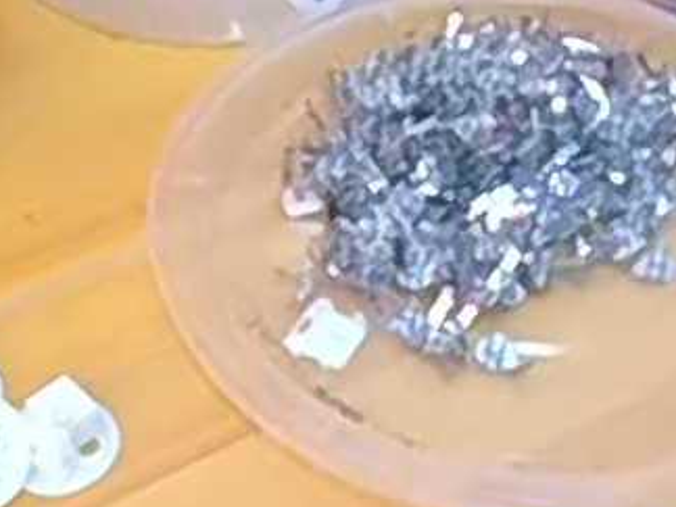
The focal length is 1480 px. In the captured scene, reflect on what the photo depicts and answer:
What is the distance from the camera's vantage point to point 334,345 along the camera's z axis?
43.7cm

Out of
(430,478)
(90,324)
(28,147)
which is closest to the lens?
(430,478)

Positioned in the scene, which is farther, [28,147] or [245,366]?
[28,147]

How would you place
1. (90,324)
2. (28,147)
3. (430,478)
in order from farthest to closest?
(28,147) > (90,324) > (430,478)

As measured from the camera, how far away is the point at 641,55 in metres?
0.514

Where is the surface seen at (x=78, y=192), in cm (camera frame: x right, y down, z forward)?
(-8.4, -2.0, 48.1)

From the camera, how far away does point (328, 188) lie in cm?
46.7

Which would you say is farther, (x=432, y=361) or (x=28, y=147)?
(x=28, y=147)

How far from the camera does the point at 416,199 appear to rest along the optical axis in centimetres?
46.0

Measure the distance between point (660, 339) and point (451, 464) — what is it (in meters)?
0.086

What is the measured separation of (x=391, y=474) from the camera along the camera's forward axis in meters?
0.404

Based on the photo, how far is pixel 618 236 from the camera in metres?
0.465

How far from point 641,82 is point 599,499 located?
168mm

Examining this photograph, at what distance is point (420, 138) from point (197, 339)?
3.91 inches

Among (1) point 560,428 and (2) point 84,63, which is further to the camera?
(2) point 84,63

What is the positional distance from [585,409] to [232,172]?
136 mm

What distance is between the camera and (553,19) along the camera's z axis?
527 millimetres

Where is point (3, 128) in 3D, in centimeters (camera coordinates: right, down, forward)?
(-11.4, -4.3, 50.4)

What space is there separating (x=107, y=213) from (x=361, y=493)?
133 millimetres

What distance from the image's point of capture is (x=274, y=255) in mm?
456

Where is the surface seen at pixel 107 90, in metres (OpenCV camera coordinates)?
(-0.080, -0.057, 0.517)

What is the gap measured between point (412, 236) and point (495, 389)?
0.182ft

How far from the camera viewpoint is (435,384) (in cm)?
43.0
